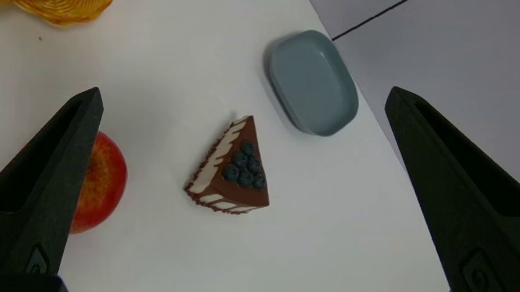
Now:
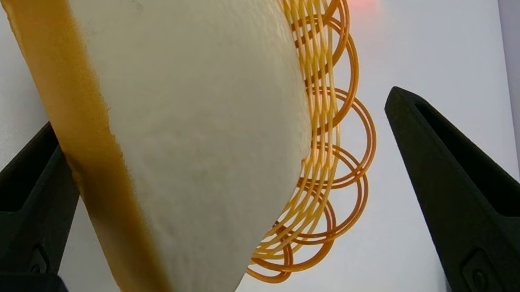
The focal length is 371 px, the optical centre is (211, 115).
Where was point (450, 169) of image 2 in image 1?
on the gripper
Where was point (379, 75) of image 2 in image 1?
out of view
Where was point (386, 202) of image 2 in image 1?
[195, 30]
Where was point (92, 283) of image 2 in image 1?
out of view
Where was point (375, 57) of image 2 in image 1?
out of view
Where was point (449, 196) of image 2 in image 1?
on the gripper
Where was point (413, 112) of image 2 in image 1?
on the gripper
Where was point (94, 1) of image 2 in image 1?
out of view
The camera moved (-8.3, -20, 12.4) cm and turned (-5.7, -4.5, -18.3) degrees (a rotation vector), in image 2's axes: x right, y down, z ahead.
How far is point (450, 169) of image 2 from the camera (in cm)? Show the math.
Same point in image 1: it moves with the camera, so can't triangulate
Depth ~ 8.3 cm
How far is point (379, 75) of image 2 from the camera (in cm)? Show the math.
Same point in image 1: out of view, so can't triangulate
Depth ~ 28.2 cm
